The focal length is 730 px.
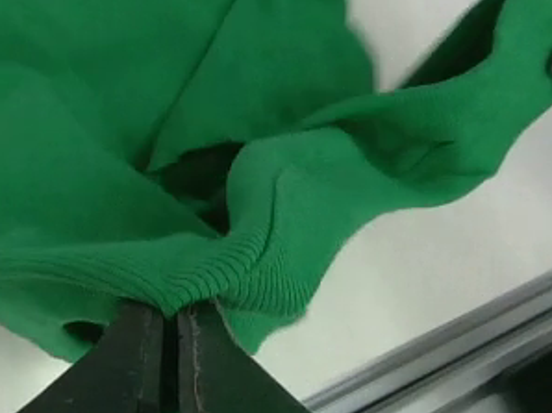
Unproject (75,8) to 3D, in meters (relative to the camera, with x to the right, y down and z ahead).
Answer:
(-0.087, -0.086, 0.306)

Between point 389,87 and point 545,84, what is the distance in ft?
0.527

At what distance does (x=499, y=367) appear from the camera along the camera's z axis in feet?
1.446

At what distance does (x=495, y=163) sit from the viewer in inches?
11.06

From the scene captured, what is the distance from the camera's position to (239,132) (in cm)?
33.1

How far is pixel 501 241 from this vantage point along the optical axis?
18.25 inches

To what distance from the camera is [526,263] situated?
47.2cm

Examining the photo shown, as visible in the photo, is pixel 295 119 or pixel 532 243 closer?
pixel 295 119

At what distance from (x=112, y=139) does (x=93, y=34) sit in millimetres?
48

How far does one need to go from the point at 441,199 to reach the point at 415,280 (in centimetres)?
15.6

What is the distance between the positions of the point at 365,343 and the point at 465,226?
104 mm

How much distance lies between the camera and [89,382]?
9.1 cm

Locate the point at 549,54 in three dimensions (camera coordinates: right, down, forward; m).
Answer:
(0.100, -0.056, 0.285)

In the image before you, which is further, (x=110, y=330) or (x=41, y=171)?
(x=41, y=171)

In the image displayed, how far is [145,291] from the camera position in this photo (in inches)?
5.12

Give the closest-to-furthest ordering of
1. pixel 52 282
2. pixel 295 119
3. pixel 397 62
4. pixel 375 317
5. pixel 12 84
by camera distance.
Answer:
pixel 52 282, pixel 12 84, pixel 295 119, pixel 375 317, pixel 397 62

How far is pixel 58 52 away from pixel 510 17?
0.578ft

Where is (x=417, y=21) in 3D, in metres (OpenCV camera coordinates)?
(0.086, -0.114, 0.464)

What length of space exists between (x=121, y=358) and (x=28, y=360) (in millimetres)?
220

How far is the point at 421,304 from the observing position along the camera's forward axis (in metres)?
0.421

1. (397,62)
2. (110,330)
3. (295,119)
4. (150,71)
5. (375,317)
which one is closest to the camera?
(110,330)

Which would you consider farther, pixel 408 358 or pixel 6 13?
pixel 408 358

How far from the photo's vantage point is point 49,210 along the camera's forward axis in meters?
0.234
